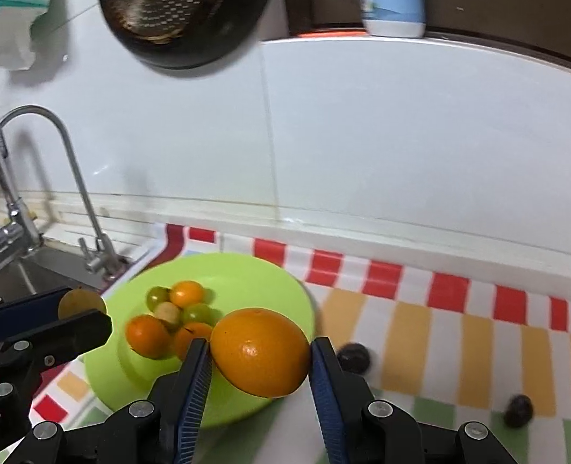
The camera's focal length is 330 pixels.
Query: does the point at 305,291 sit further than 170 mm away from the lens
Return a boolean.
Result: true
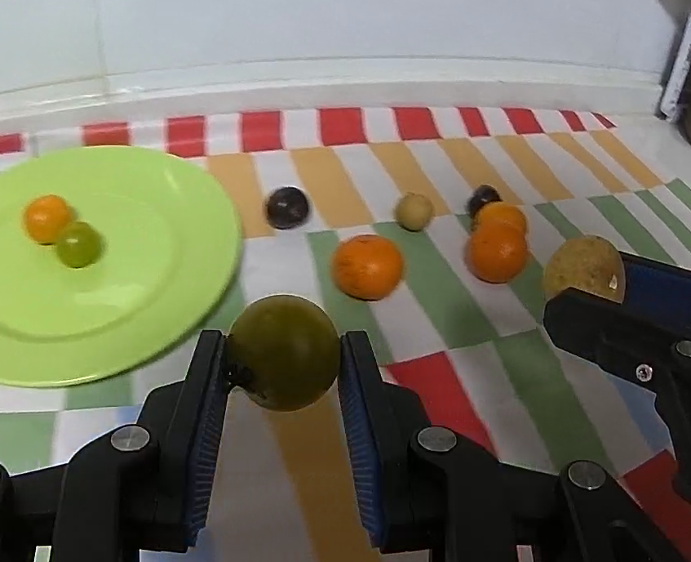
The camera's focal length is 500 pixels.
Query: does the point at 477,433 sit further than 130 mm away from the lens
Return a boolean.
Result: true
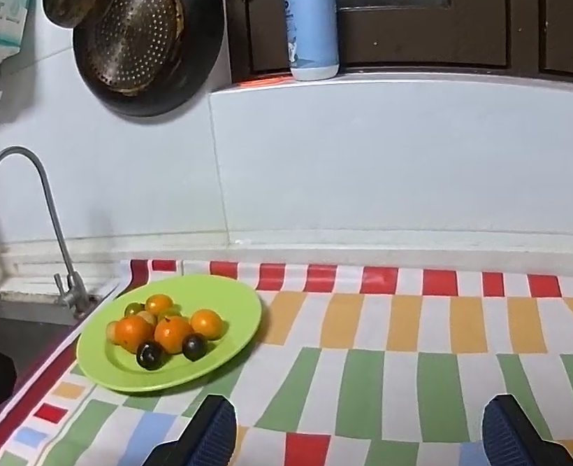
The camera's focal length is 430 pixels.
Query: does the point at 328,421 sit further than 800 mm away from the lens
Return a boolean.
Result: false
